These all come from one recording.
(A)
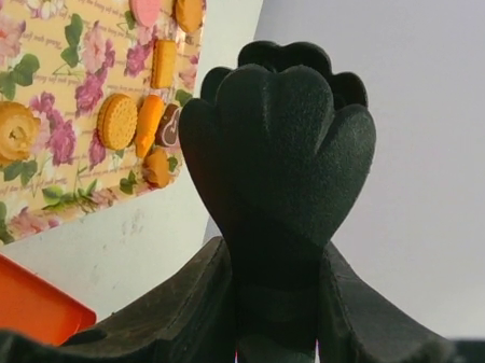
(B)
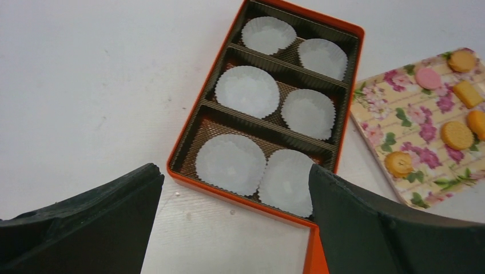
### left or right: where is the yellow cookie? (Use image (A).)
Left.

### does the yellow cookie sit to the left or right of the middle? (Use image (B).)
Right.

